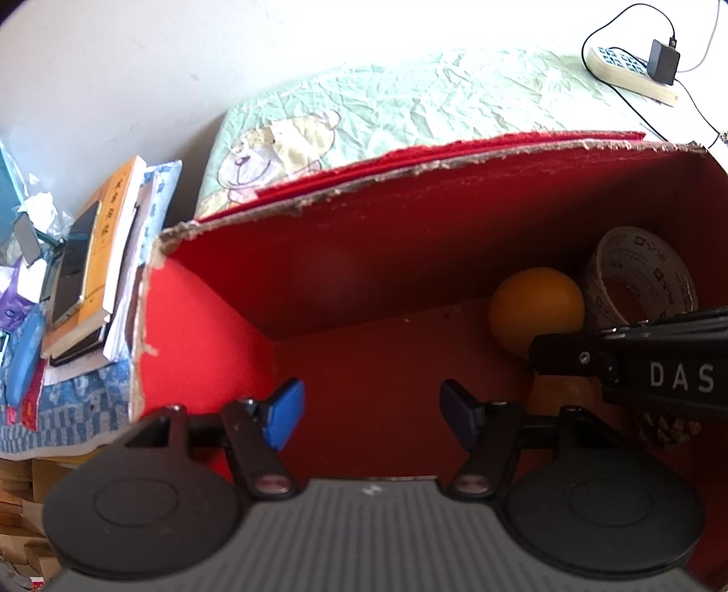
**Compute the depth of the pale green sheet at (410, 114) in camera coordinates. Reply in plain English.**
Estimated at 333 mm.

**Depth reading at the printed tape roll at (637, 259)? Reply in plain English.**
The printed tape roll at (637, 259) sits about 180 mm away.

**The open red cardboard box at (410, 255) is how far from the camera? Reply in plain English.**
Depth: 165 mm.

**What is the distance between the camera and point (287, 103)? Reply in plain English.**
Close to 388 mm.

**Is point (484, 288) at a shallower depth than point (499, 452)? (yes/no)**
no

